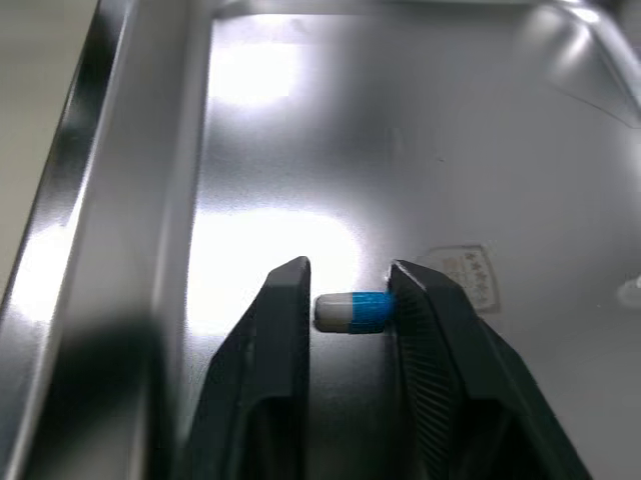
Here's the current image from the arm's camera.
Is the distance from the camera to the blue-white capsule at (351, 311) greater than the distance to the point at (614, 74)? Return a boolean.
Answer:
False
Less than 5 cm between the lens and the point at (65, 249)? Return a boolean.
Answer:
False
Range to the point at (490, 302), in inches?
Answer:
Roughly 4.1 in.
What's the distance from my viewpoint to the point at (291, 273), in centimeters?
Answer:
Roughly 9.7 cm.
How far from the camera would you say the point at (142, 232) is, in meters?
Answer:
Roughly 0.101 m.
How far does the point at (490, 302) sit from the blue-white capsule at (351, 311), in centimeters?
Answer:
Roughly 3.9 cm.
